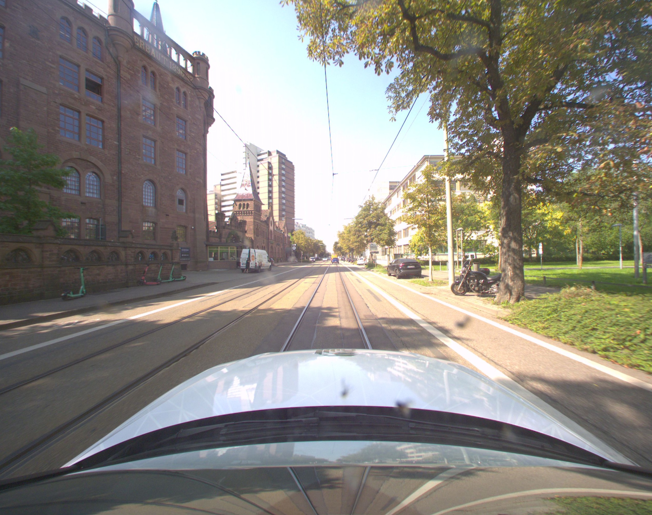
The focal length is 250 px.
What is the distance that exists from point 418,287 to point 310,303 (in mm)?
7095

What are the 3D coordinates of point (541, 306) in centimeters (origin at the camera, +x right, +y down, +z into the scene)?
(496, 112, 557)

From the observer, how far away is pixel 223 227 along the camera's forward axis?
3577 centimetres

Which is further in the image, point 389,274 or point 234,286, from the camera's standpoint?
point 389,274

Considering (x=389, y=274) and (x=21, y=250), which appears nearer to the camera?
(x=21, y=250)

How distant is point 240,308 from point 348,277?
40.1 ft

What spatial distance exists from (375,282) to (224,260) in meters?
20.4

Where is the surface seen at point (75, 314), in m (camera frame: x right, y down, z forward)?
(-7.54, 1.70, 7.71)

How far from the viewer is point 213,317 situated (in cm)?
666

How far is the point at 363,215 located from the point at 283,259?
40.2 meters

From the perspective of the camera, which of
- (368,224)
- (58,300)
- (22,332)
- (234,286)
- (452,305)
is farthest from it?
(368,224)

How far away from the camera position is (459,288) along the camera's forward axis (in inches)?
372

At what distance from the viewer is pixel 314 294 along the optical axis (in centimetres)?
1054

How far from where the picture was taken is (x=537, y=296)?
5.84 metres

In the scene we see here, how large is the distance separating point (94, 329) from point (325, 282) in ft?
38.0

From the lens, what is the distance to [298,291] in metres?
11.6

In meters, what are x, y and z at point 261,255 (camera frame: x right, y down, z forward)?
(-7.27, -0.26, 28.30)

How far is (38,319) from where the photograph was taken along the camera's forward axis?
6.82 metres

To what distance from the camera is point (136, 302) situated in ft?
32.8

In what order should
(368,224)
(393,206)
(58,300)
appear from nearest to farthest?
(58,300)
(368,224)
(393,206)

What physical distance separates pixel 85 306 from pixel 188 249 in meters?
18.8

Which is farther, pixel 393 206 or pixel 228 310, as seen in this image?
pixel 393 206

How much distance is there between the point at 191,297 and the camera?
34.7 feet
